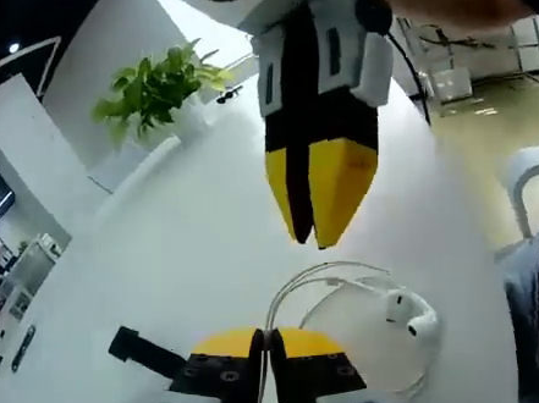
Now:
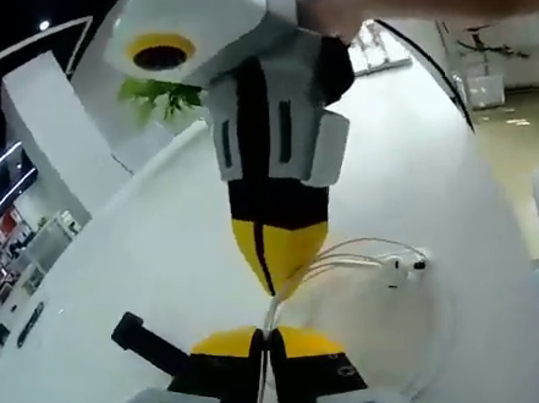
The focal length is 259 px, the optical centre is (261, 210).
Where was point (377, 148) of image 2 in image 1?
hidden
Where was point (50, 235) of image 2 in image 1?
[32, 258]
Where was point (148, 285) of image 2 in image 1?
[138, 299]
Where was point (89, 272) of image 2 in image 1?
[78, 293]
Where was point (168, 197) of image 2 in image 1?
[148, 214]
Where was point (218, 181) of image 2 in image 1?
[195, 195]
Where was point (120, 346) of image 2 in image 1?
[117, 358]
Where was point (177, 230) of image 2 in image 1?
[161, 245]
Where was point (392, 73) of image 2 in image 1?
hidden
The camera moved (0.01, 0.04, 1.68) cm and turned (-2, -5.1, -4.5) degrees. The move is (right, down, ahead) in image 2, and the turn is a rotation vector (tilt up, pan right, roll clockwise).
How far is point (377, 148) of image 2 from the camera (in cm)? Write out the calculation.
Match in image 1: hidden, so can't triangulate
Depth by eye ≈ 22.9 cm
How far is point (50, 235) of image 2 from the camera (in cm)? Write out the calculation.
Match in image 1: (32, 258)
Lens distortion: too large to triangulate
Depth by eye ≈ 157.4 cm
